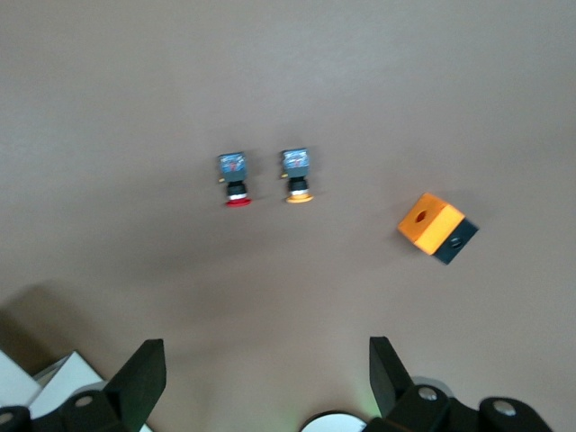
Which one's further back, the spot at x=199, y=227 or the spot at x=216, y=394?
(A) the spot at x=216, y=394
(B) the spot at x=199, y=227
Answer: A
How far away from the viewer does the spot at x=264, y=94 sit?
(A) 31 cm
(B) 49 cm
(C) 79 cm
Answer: B
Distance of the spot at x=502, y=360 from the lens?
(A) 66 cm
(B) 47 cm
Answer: A
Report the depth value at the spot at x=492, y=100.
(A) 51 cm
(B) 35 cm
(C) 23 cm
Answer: A
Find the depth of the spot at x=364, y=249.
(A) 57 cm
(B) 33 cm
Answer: A
